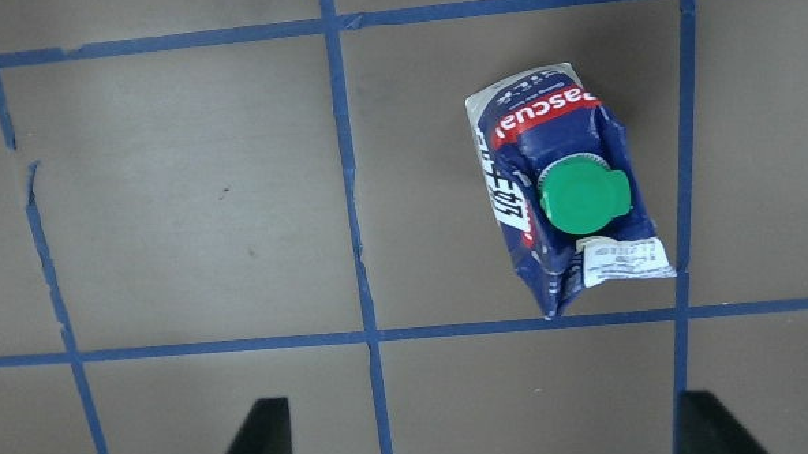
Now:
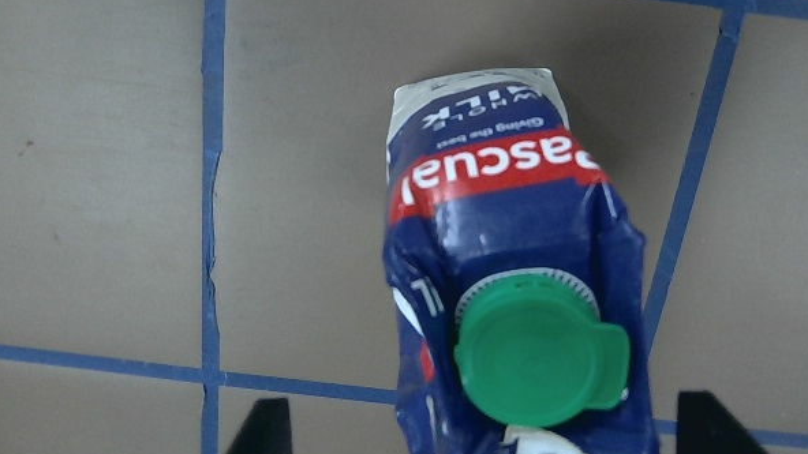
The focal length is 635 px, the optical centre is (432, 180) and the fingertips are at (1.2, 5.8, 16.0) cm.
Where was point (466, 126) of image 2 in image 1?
[522, 96]
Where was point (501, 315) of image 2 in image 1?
[561, 178]
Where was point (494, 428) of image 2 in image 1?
[569, 242]
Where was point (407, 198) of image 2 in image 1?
[501, 135]
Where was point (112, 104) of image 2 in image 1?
[277, 151]
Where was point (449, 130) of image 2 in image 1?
[514, 100]
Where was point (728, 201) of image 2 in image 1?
[717, 126]
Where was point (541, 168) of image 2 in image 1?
[566, 105]
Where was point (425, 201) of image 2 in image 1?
[510, 134]
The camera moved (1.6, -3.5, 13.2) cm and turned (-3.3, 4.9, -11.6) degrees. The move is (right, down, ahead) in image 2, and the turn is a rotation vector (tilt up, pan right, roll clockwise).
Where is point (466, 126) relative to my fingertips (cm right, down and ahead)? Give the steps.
Match in image 1: (522, 96)
Lens distortion: small
Without the rotation = (522, 96) rotated by (3.3, -4.9, 11.6) degrees = (487, 74)
Disparity in y = 74 − 126 = -52 px
Pixels from centre = 74 − 180 = -106 px
Depth = (focal length × move down − pixels from centre × move ahead) ÷ disparity = (635 × (-3.5) − (-106) × 13.2) ÷ (-52) = (-2222.5 − (-1399.2)) ÷ (-52) = -823.3 ÷ (-52) = 15.8 cm
Right of the camera = (x − centre x) × depth ÷ focal length = (466 − 432) × 15.8 ÷ 635 = 0.8 cm
Down from the camera = (y − centre y) × depth ÷ focal length = (126 − 180) × 15.8 ÷ 635 = -1.3 cm
From the fingertips = (right, down, depth) − fingertips = (0.8, -1.3, 15.8) − (1.2, 5.8, 16.0) = (-0.4, -7.1, -0.2) cm
Between the fingers? no
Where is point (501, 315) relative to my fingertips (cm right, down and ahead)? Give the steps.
Match in image 1: (561, 178)
Lens distortion: small
Without the rotation = (561, 178) rotated by (3.3, -4.9, 11.6) degrees = (507, 162)
Disparity in y = 162 − 315 = -153 px
Pixels from centre = 162 − 180 = -18 px
Depth = (focal length × move down − pixels from centre × move ahead) ÷ disparity = (635 × (-3.5) − (-18) × 13.2) ÷ (-153) = (-2222.5 − (-237.6)) ÷ (-153) = -1984.9 ÷ (-153) = 13.0 cm
Right of the camera = (x − centre x) × depth ÷ focal length = (501 − 432) × 13.0 ÷ 635 = 1.4 cm
Down from the camera = (y − centre y) × depth ÷ focal length = (315 − 180) × 13.0 ÷ 635 = 2.8 cm
From the fingertips = (right, down, depth) − fingertips = (1.4, 2.8, 13.0) − (1.2, 5.8, 16.0) = (0.2, -3.0, -3.0) cm
Between the fingers? no
